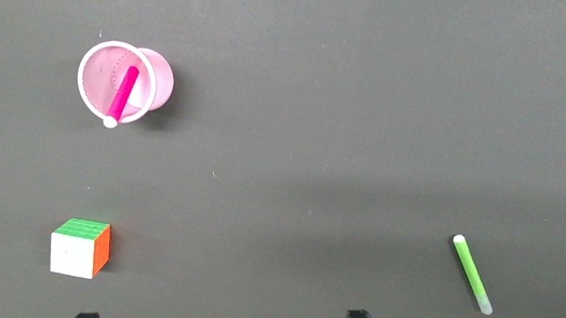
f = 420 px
1. Does the right half of the photo contain less or more of the cube puzzle than the left half?
less
2. To push the cube puzzle aside, should the gripper travel along the right or left part of the frame?
left
